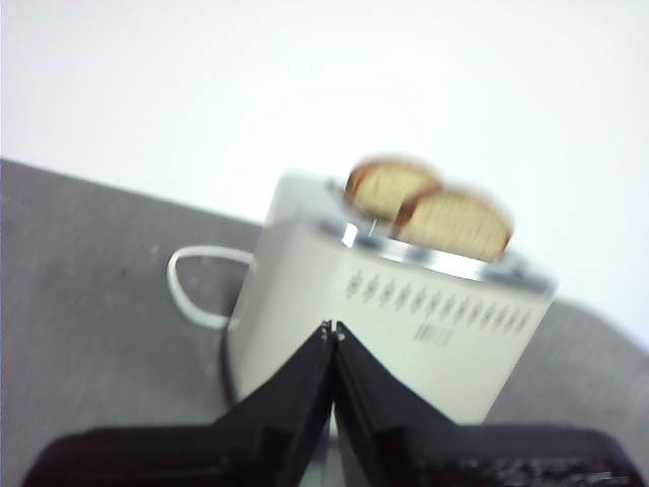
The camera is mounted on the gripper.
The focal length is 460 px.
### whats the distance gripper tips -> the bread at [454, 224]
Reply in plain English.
Close to 0.258 m.

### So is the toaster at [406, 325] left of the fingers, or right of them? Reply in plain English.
Looks like right.

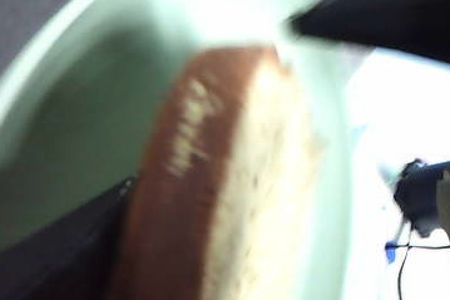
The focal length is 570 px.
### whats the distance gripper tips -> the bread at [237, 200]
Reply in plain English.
Close to 0.036 m.

